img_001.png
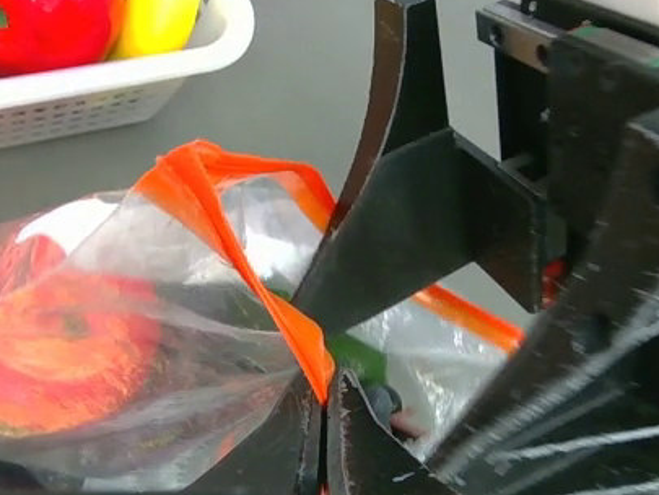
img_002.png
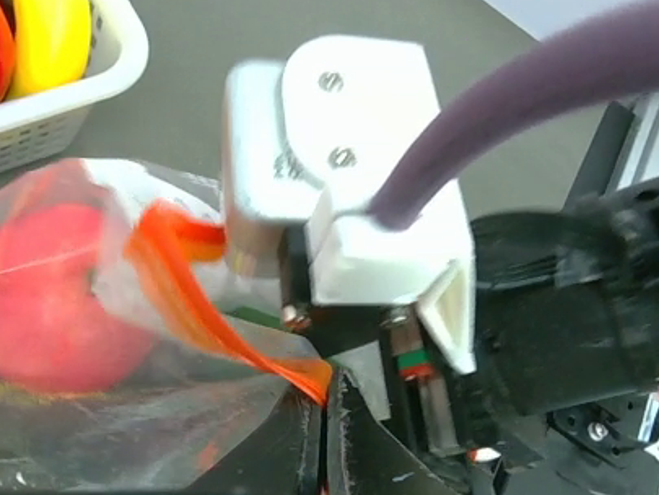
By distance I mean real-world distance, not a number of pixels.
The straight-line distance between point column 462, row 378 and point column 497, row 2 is 57.5 cm.
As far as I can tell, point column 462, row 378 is 15.5 cm from the camera.
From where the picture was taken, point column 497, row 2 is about 64.5 cm away.
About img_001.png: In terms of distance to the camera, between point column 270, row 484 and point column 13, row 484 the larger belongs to point column 13, row 484.
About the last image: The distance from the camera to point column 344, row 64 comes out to 13.1 cm.
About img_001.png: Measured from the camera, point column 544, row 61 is 16.4 cm away.
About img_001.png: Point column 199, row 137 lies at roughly 42.9 cm from the camera.
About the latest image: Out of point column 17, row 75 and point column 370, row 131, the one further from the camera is point column 17, row 75.
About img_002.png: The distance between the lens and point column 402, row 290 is 11.9 cm.
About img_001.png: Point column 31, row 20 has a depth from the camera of 28.5 cm.
